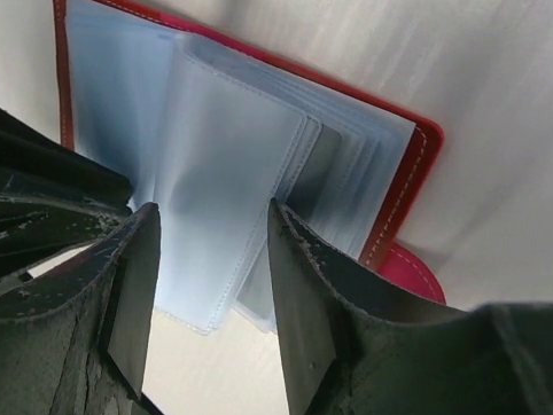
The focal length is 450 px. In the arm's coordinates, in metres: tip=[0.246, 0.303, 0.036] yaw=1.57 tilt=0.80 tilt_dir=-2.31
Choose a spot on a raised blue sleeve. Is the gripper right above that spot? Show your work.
Raised blue sleeve: at (220, 182)
Going straight down, the gripper lands at: (234, 199)
Offset right in the image ~ -0.005 m
Offset up in the image ~ 0.005 m
Image right, in the arm's axes = (cos(yaw), sin(yaw)) = (cos(1.57), sin(1.57)) = (0.001, 1.000)
Image up, in the arm's axes = (-sin(yaw), cos(yaw)) = (-1.000, 0.001)
Move = offset right * image right + offset up * image up = -0.005 * (0.001, 1.000) + 0.005 * (-1.000, 0.001) = (-0.005, -0.005) m
Goal = tip + move = (0.246, 0.303) + (-0.005, -0.005) = (0.241, 0.298) m
Distance to move = sqrt((-0.005)**2 + (-0.005)**2) = 0.007 m
Lined up (within 0.02 m)? 0.007 < 0.02, so yes
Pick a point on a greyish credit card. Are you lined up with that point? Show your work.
Greyish credit card: at (324, 172)
Going straight down, the gripper lands at: (234, 199)
Offset right in the image ~ 0.030 m
Offset up in the image ~ 0.017 m
Image right, in the arm's axes = (cos(yaw), sin(yaw)) = (cos(1.57), sin(1.57)) = (0.001, 1.000)
Image up, in the arm's axes = (-sin(yaw), cos(yaw)) = (-1.000, 0.001)
Move = offset right * image right + offset up * image up = 0.030 * (0.001, 1.000) + 0.017 * (-1.000, 0.001) = (-0.017, 0.030) m
Goal = tip + move = (0.246, 0.303) + (-0.017, 0.030) = (0.229, 0.333) m
Distance to move = sqrt((-0.017)**2 + 0.030**2) = 0.034 m
Lined up (within 0.02 m)? 0.034 >= 0.02, so no
